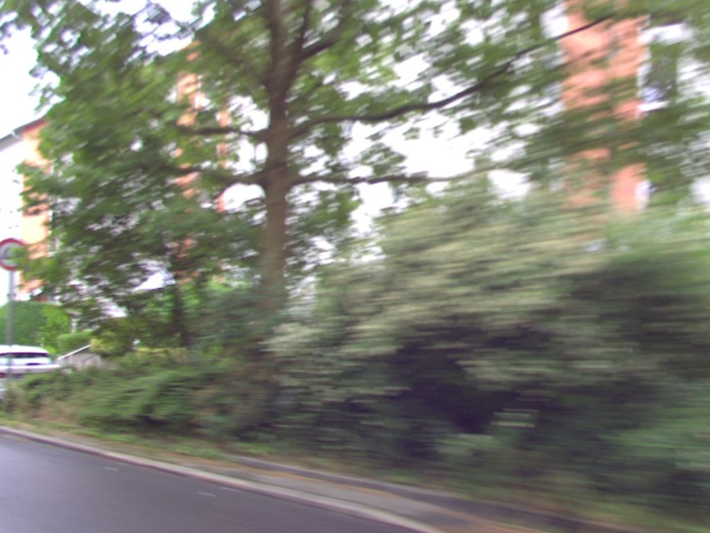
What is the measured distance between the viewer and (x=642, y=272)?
5229 mm

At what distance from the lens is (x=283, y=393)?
805 centimetres

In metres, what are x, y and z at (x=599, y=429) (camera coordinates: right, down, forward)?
(1.83, 1.18, 5.24)

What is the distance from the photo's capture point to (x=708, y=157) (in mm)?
9088

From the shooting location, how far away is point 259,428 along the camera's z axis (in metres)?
8.56

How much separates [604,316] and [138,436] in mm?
6917

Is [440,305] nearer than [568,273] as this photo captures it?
No

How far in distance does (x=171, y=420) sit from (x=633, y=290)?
607 centimetres

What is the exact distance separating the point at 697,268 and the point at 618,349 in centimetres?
79

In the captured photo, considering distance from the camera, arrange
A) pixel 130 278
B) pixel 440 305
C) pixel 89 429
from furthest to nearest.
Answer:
pixel 130 278 → pixel 89 429 → pixel 440 305

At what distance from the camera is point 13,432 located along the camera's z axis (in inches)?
464

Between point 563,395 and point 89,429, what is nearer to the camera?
point 563,395

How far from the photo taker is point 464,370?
6.23 meters

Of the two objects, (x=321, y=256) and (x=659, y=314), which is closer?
(x=659, y=314)

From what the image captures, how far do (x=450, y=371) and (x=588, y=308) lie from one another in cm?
134

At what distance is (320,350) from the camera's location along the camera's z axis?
7.41 m

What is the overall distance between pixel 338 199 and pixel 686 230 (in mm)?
9511

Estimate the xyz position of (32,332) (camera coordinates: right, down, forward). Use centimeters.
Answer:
(-1487, 309, 3613)

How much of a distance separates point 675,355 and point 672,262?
954mm

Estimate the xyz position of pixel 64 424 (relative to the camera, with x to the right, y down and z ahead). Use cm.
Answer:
(-439, 237, 1165)

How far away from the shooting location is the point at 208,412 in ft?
28.9

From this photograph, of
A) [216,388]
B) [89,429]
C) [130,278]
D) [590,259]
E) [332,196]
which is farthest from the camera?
[332,196]

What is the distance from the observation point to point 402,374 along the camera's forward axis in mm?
6801
